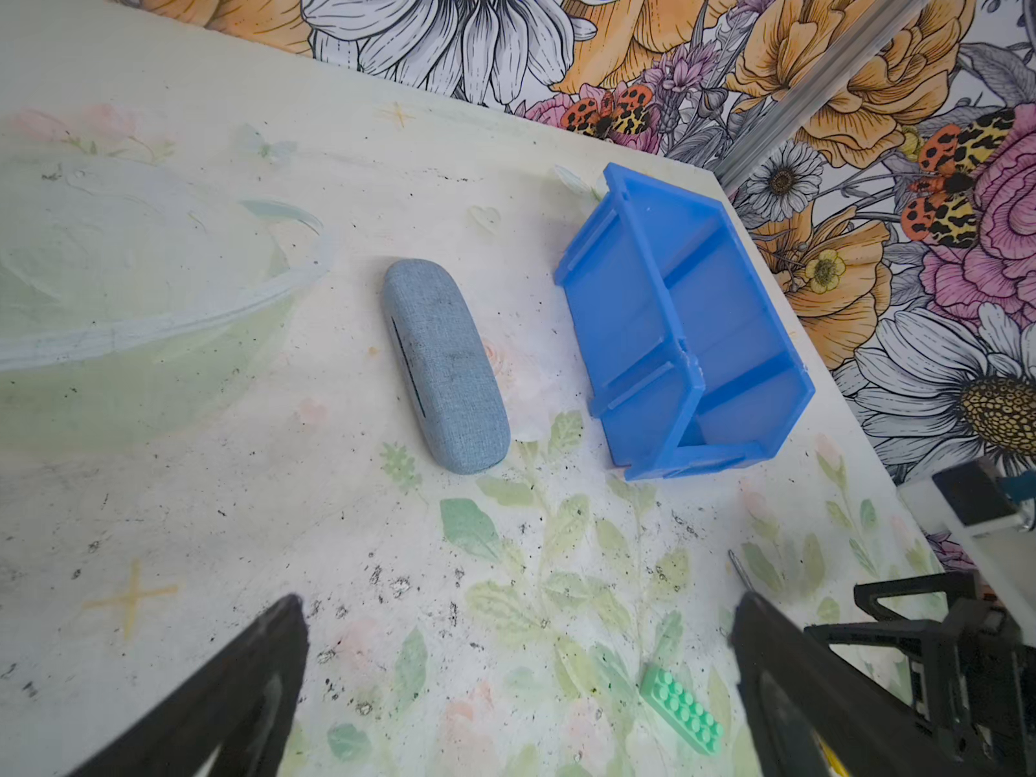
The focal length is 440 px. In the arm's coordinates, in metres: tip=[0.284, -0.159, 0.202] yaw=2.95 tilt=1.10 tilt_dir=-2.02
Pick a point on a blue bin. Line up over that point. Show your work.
Blue bin: at (682, 395)
Spot straight below the gripper: (365, 659)
Offset right in the picture ≈ 0.169 m
Offset up in the picture ≈ 0.145 m
Picture right, in the arm's axes = (cos(yaw), sin(yaw)) = (cos(2.95), sin(2.95)) = (-0.982, 0.190)
Picture up, in the arm's axes = (-sin(yaw), cos(yaw)) = (-0.190, -0.982)
Move = offset right × picture right + offset up × picture up = 0.169 × (-0.982, 0.190) + 0.145 × (-0.190, -0.982) = (-0.194, -0.110) m
New position = tip + move = (0.284, -0.159) + (-0.194, -0.110) = (0.090, -0.269) m
Distance to move = √((-0.194)² + (-0.110)²) = 0.223 m
Lined up before the move (within 0.02 m)? 0.223 ≥ 0.02, so no
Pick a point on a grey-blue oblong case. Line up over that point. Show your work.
Grey-blue oblong case: at (445, 365)
Spot straight below the gripper: (365, 659)
Offset right in the picture ≈ 0.016 m
Offset up in the picture ≈ 0.160 m
Picture right, in the arm's axes = (cos(yaw), sin(yaw)) = (cos(2.95), sin(2.95)) = (-0.982, 0.190)
Picture up, in the arm's axes = (-sin(yaw), cos(yaw)) = (-0.190, -0.982)
Move = offset right × picture right + offset up × picture up = 0.016 × (-0.982, 0.190) + 0.160 × (-0.190, -0.982) = (-0.046, -0.154) m
New position = tip + move = (0.284, -0.159) + (-0.046, -0.154) = (0.238, -0.313) m
Distance to move = √((-0.046)² + (-0.154)²) = 0.161 m
Lined up before the move (within 0.02 m)? 0.161 ≥ 0.02, so no
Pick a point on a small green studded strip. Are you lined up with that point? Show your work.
Small green studded strip: at (665, 694)
Spot straight below the gripper: (365, 659)
Offset right in the picture ≈ 0.193 m
Offset up in the picture ≈ -0.019 m
Picture right, in the arm's axes = (cos(yaw), sin(yaw)) = (cos(2.95), sin(2.95)) = (-0.982, 0.190)
Picture up, in the arm's axes = (-sin(yaw), cos(yaw)) = (-0.190, -0.982)
Move = offset right × picture right + offset up × picture up = 0.193 × (-0.982, 0.190) + (-0.019) × (-0.190, -0.982) = (-0.186, 0.055) m
New position = tip + move = (0.284, -0.159) + (-0.186, 0.055) = (0.098, -0.104) m
Distance to move = √((-0.186)² + 0.055²) = 0.194 m
Lined up (within 0.02 m)? 0.194 ≥ 0.02, so no
